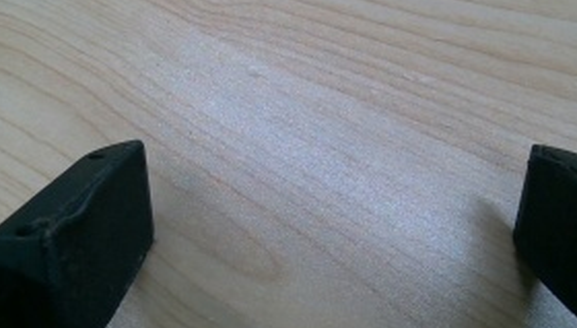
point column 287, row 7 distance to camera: 13 cm
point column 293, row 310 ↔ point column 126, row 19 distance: 9 cm
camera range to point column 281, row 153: 11 cm
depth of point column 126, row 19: 13 cm
